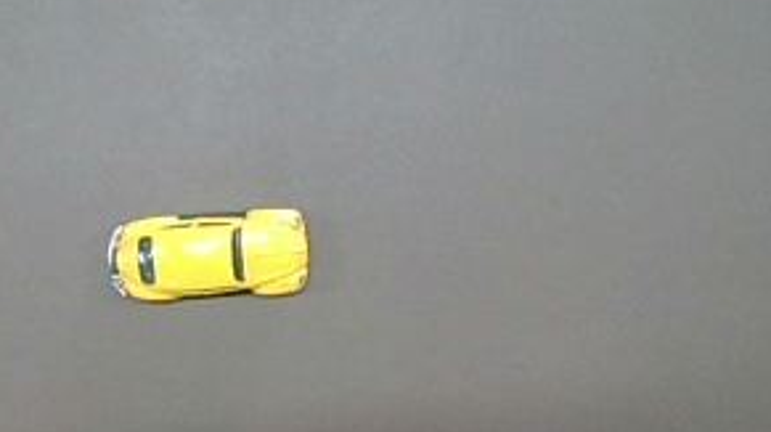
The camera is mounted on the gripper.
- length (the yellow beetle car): 108 mm
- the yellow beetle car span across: 43 mm
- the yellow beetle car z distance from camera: 547 mm
